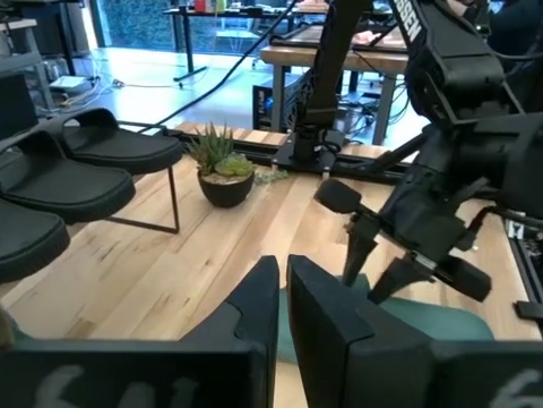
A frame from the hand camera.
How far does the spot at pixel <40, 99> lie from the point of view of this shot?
About 333.7 centimetres.
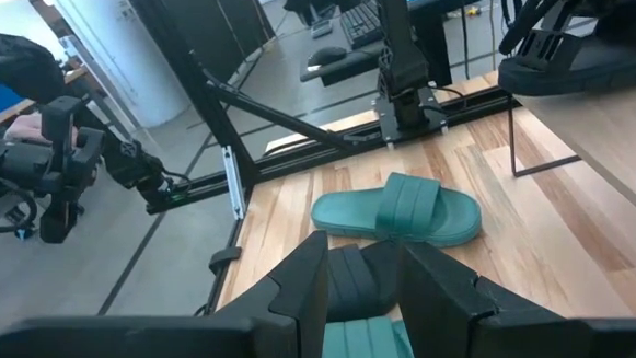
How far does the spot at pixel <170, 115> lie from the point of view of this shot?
About 462.4 centimetres.
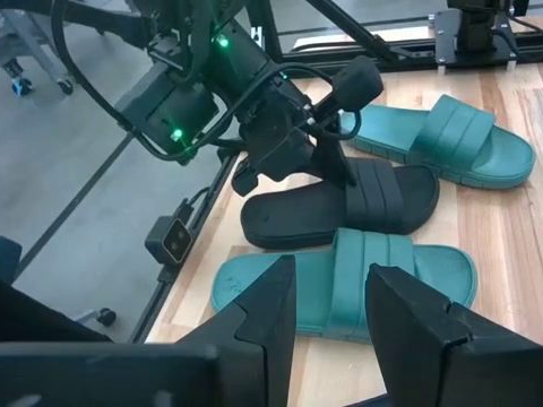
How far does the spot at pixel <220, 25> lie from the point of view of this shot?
About 30.9 centimetres.
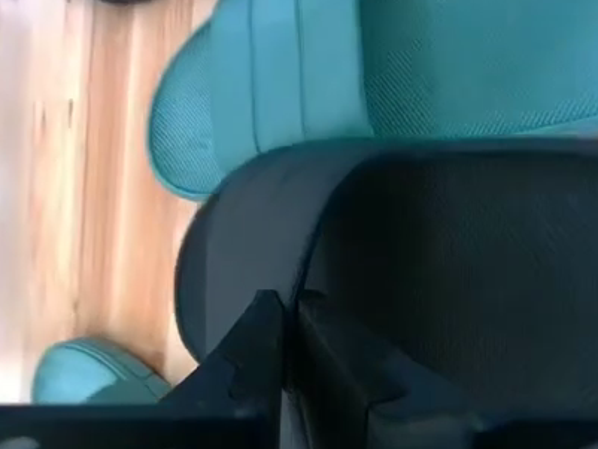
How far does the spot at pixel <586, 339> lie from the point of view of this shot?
About 12.0 centimetres.
